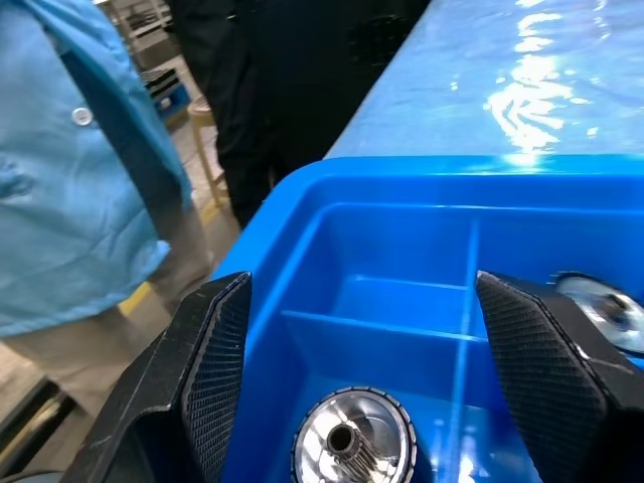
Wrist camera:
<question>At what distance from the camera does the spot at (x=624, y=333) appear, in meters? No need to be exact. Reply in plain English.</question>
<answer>The estimated depth of the spot at (x=624, y=333) from the camera is 0.11 m.</answer>
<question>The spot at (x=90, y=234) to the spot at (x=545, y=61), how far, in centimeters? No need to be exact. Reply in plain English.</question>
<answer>Measured point to point, the spot at (x=90, y=234) and the spot at (x=545, y=61) are 49 cm apart.</answer>
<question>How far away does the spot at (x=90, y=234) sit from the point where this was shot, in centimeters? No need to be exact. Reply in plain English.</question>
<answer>Relative to the camera, the spot at (x=90, y=234) sits at a depth of 46 cm.</answer>
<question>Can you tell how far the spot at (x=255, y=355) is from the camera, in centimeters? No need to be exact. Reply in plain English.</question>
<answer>Seen from the camera, the spot at (x=255, y=355) lies at a depth of 12 cm.</answer>
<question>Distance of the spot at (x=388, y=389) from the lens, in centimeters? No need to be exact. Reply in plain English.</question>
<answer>Seen from the camera, the spot at (x=388, y=389) lies at a depth of 14 cm.</answer>
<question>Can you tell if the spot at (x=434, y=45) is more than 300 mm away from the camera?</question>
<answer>Yes</answer>
